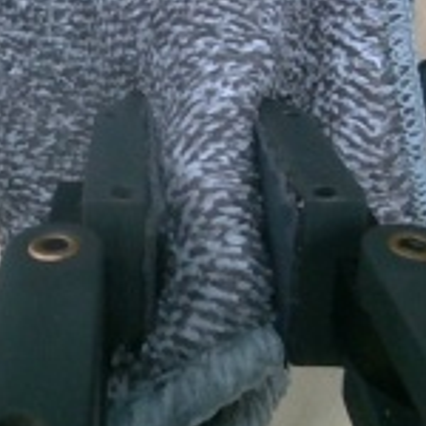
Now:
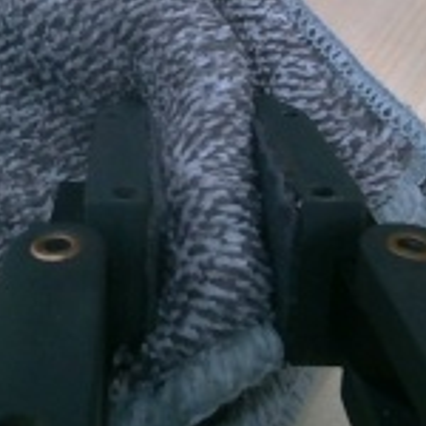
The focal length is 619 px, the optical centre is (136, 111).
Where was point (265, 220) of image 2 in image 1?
on the gripper
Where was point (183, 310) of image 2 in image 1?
moved
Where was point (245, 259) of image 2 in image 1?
moved
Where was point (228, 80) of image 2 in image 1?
moved
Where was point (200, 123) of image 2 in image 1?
moved
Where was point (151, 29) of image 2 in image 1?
moved
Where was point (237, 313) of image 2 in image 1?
moved
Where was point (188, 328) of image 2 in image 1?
moved
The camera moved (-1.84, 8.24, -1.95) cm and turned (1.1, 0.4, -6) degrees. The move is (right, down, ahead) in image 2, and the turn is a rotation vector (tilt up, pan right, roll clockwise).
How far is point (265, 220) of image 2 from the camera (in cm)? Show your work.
Same point in image 1: it moves with the camera, so can't triangulate
Depth by eye ≈ 8.2 cm
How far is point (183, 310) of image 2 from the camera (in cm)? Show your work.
Same point in image 1: it moved, so can't triangulate
Depth by eye ≈ 7.7 cm
